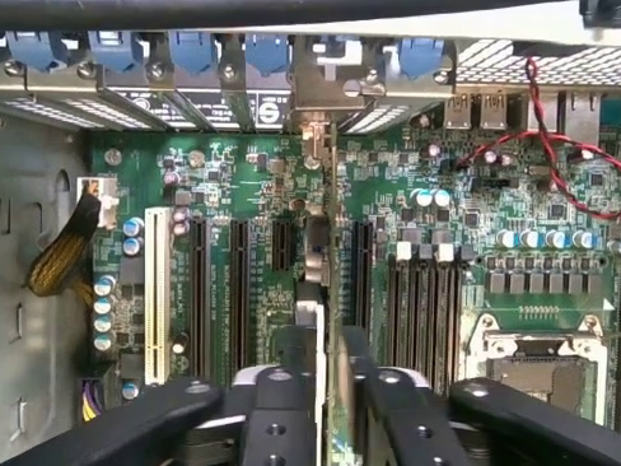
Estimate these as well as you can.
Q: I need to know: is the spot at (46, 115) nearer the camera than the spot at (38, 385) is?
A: Yes
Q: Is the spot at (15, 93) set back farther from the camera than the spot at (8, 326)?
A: No
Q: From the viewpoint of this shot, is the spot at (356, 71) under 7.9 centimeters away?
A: No
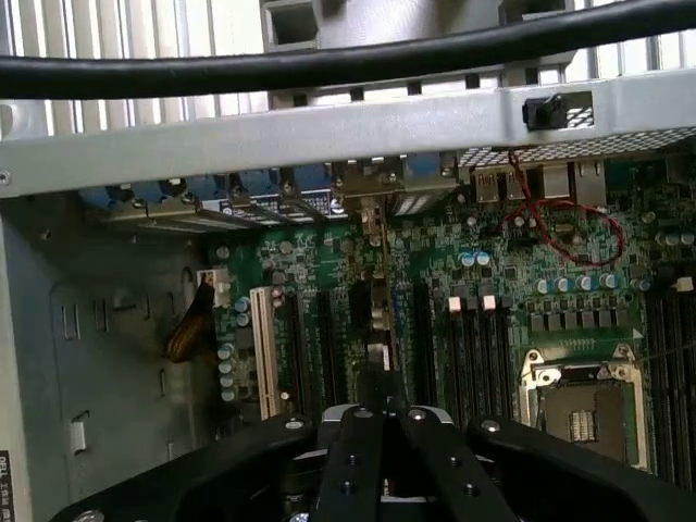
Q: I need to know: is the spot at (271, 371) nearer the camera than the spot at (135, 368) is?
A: No
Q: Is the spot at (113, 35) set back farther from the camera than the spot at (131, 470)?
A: Yes
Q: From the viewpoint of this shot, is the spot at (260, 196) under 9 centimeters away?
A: No
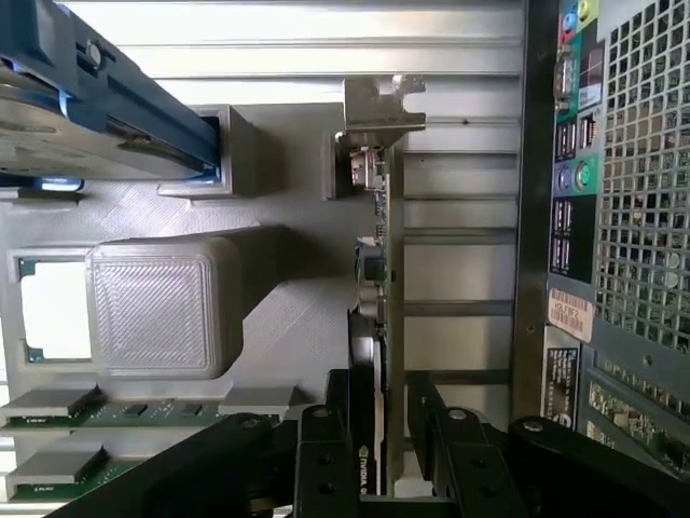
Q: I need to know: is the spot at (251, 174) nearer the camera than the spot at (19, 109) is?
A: No
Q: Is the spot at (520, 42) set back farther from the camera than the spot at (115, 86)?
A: Yes
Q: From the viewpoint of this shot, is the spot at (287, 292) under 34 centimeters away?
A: Yes
